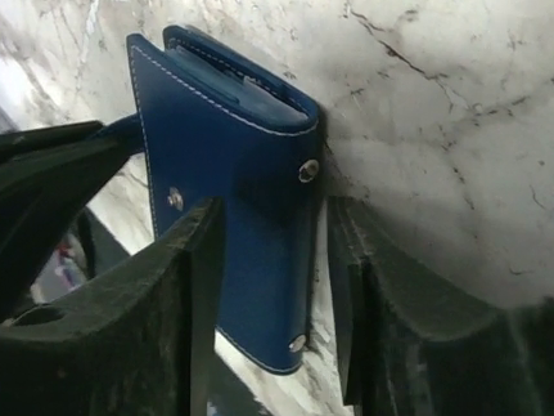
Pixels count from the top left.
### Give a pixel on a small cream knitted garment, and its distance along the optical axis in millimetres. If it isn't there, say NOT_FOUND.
NOT_FOUND

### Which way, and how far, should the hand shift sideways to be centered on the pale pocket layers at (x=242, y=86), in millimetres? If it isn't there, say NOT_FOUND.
Left by 10 millimeters

